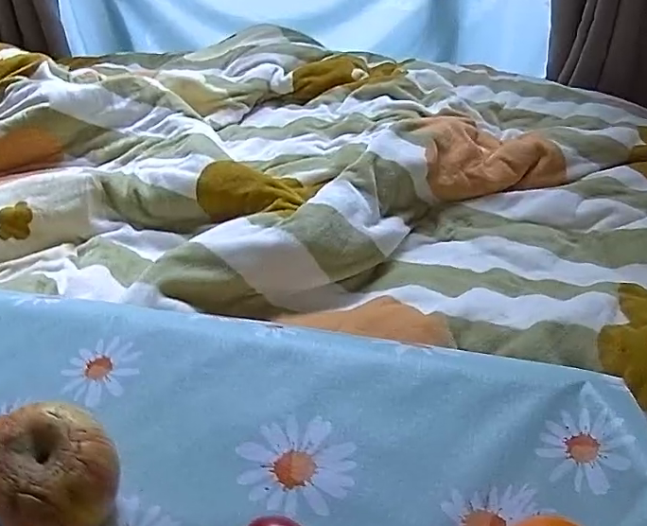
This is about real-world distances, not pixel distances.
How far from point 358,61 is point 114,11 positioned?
0.811m

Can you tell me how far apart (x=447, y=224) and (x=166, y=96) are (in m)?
0.551

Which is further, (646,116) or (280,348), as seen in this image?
(646,116)

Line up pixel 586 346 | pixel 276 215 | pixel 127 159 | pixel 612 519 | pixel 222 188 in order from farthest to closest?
pixel 127 159 > pixel 222 188 > pixel 276 215 > pixel 586 346 > pixel 612 519

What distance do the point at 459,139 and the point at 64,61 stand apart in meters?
1.106

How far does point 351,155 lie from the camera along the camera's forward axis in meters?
0.865

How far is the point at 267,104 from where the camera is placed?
108.9 centimetres

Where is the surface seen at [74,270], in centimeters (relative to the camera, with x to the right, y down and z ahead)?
(-31.4, -0.3, 69.4)

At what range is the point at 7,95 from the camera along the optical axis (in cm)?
97.3

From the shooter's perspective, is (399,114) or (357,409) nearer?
(357,409)

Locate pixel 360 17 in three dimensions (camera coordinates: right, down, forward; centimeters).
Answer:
(9.2, -63.8, 139.8)

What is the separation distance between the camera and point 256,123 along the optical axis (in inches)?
40.82

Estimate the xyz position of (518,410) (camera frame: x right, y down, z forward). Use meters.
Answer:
(0.106, 0.076, 0.295)

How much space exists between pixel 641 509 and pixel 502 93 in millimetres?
972

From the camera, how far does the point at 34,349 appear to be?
0.360 meters

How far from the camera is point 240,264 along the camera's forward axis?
58.9cm

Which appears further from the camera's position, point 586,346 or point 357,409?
point 586,346

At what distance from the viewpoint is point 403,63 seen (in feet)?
3.755

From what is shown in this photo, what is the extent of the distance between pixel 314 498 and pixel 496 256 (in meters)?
0.493

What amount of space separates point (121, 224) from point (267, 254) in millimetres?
299

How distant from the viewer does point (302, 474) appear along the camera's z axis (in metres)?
0.274

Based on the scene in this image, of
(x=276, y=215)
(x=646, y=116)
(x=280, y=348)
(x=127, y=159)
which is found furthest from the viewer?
(x=646, y=116)

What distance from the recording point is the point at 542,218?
29.54 inches
